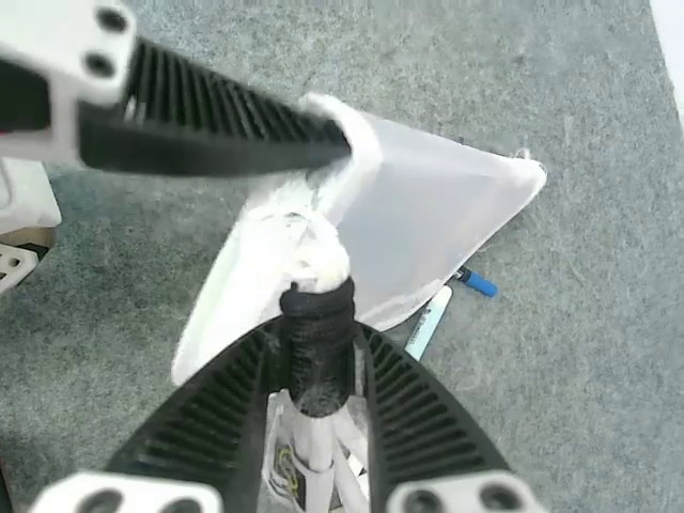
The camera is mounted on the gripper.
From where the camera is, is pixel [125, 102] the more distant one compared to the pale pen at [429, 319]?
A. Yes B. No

B.

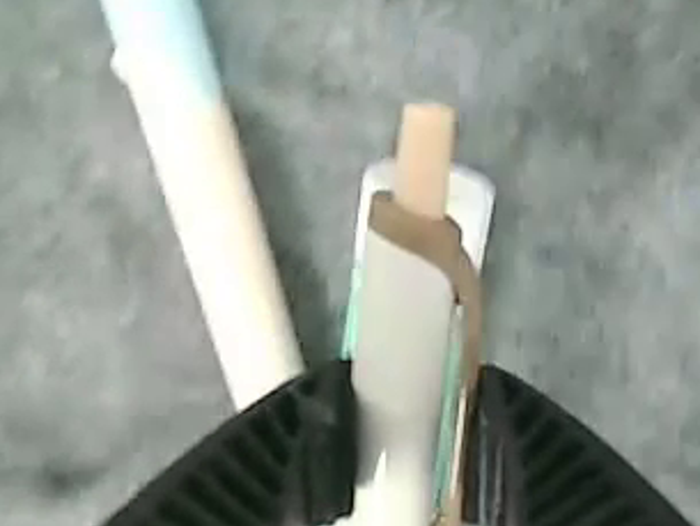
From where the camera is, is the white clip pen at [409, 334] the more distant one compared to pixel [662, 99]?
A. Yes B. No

B.

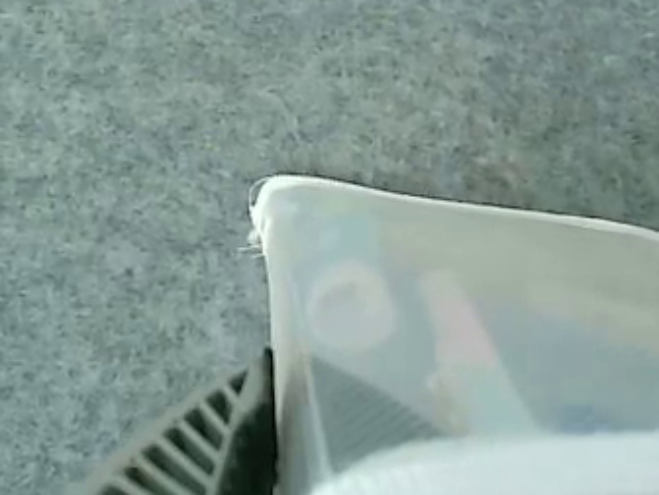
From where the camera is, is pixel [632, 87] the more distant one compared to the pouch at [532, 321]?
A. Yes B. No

A.

